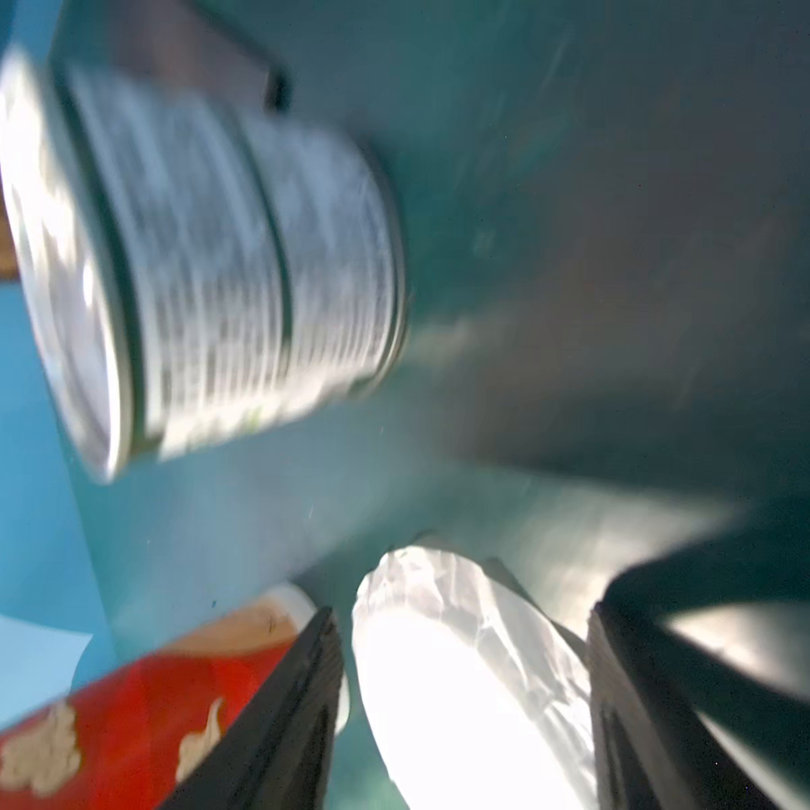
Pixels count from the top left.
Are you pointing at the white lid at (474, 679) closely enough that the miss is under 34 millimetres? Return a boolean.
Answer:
True
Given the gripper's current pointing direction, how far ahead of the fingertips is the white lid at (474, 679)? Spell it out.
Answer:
Five millimetres.
